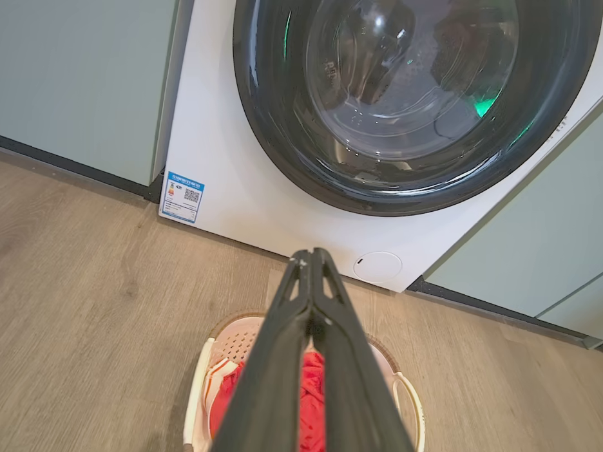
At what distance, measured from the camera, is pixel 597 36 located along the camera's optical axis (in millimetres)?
376

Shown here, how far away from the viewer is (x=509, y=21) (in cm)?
40.1

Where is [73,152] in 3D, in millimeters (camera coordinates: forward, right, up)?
(591, -419, 136)

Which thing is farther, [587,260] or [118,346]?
[587,260]

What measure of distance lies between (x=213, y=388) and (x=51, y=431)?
199 millimetres

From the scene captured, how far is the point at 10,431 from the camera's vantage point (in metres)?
0.380

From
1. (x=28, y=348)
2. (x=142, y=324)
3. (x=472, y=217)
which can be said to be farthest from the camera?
(x=472, y=217)

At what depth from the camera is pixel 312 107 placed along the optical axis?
1.609 feet

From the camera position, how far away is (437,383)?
68.8cm

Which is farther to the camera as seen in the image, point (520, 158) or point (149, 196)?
point (149, 196)

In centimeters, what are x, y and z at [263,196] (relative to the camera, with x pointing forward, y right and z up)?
(61.1, -7.3, 5.8)

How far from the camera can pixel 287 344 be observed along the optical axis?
0.238 ft

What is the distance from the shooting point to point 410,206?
0.558 m

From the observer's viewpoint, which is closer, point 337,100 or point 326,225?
point 337,100

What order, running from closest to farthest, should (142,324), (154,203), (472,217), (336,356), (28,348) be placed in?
(336,356)
(28,348)
(142,324)
(472,217)
(154,203)

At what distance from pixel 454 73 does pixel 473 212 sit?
0.924 ft

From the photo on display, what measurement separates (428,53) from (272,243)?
0.462m

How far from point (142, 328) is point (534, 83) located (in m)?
0.714

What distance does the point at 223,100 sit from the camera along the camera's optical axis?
0.489 meters

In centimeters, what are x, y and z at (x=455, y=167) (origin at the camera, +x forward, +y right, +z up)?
(51.8, 25.9, 9.9)

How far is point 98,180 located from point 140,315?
0.345 meters

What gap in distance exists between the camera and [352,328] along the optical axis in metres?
0.073

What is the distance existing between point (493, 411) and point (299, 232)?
1.976 ft
